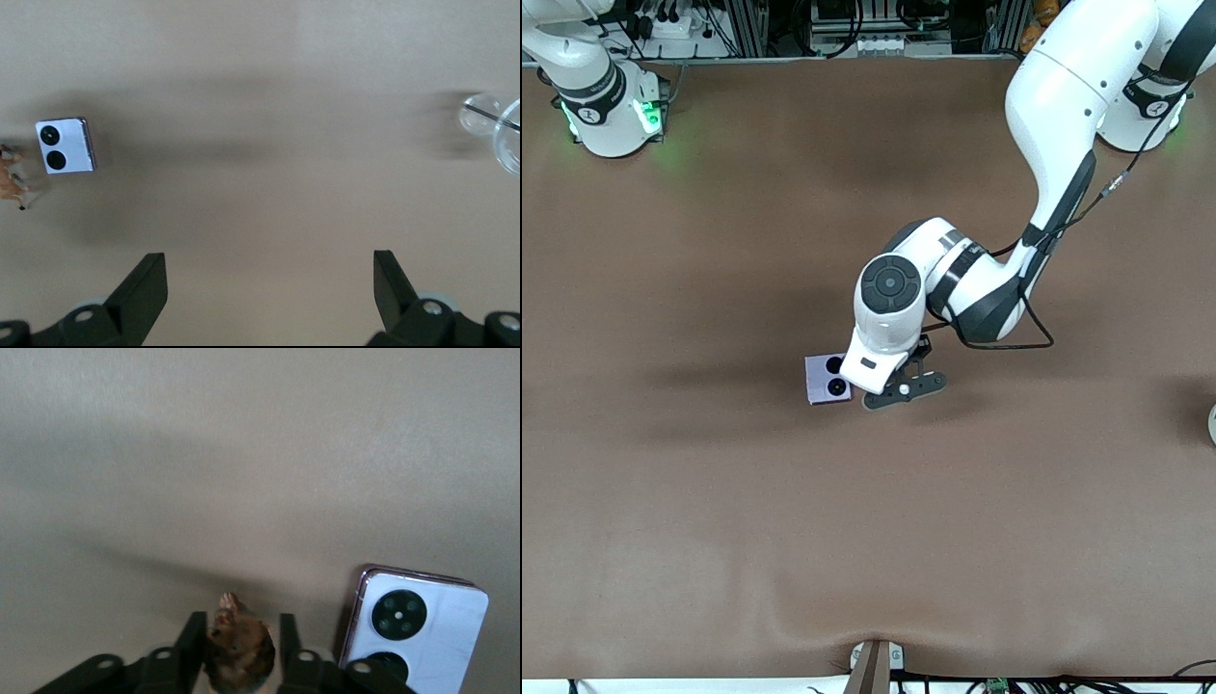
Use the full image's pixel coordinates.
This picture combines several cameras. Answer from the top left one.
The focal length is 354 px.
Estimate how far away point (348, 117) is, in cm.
51.7
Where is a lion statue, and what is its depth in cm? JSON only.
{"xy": [6, 191], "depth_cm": 55.0}
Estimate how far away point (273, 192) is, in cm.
55.1
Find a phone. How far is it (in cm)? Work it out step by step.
Pixel: (65, 146)
Edges: (60, 118), (70, 172)
Size in the image = √((70 - 60)² + (172 - 118)²) = 55 px
Real size ≈ 8.5 cm
Distance from the camera = focal length × real size / size in the image = 354 × 8.5 / 55 = 54.7 cm
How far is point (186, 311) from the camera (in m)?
0.611
